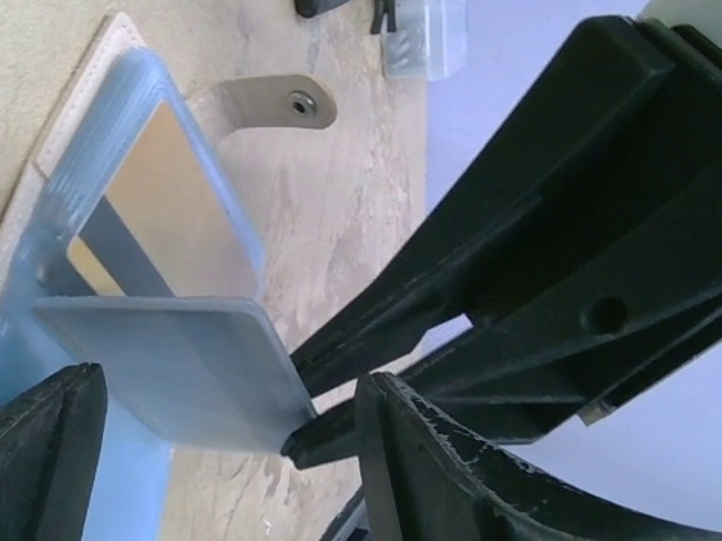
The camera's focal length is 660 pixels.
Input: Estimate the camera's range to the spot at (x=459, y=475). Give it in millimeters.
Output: 86 millimeters from the camera.
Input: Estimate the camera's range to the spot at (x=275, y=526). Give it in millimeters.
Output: 310 millimeters from the camera.
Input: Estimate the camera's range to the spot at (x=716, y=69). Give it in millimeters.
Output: 153 millimeters from the camera.
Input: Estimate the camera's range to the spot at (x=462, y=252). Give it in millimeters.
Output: 166 millimeters from the camera.
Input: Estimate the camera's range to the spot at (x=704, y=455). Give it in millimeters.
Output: 666 millimeters from the camera.
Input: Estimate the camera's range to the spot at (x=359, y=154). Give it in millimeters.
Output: 437 millimeters from the camera.
